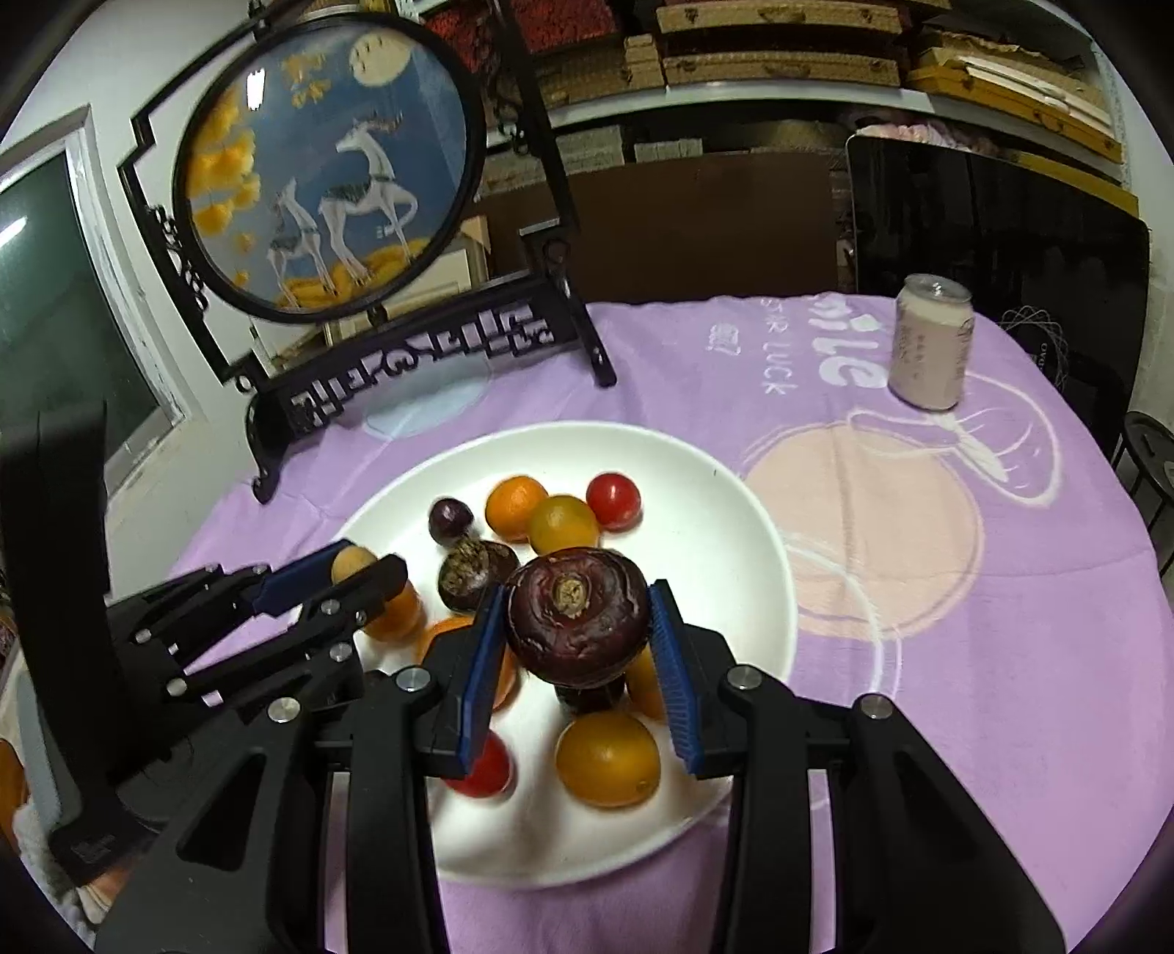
[request] Width of the dark wrinkled round fruit seen at (580, 601) please. A rough figure will do.
[reply] 4cm
[request] How far apart, point to point, are the dark wrinkled round fruit seen at (580, 601) and the white plate seen at (706, 534)?
[1] 7cm
[2] 13cm
[3] 23cm
[4] 42cm
[reply] [2]
[request] From the camera's point of view, is the dark wrinkled round fruit seen at (580, 601) or the white plate farther away?
[1] the dark wrinkled round fruit
[2] the white plate
[reply] [2]
